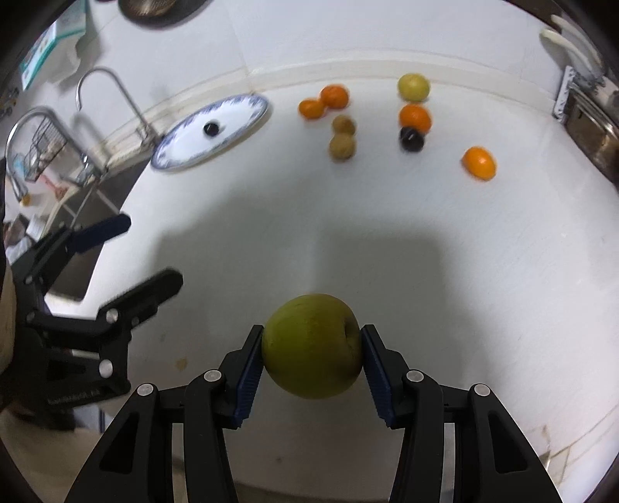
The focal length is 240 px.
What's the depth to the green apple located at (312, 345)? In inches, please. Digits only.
3.5
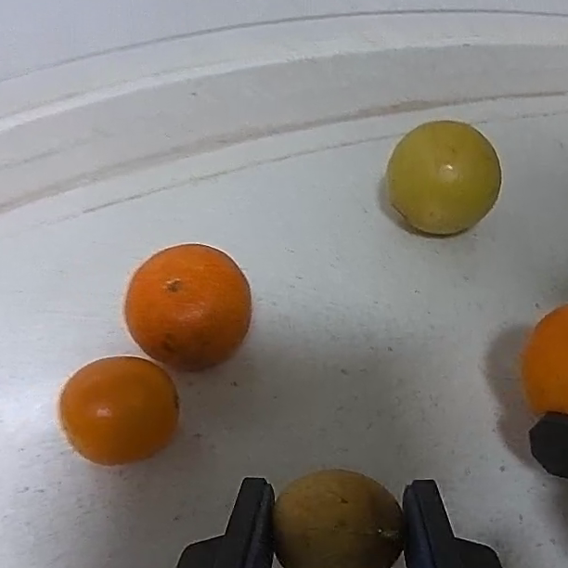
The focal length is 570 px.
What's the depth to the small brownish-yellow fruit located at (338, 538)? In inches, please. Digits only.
4.1
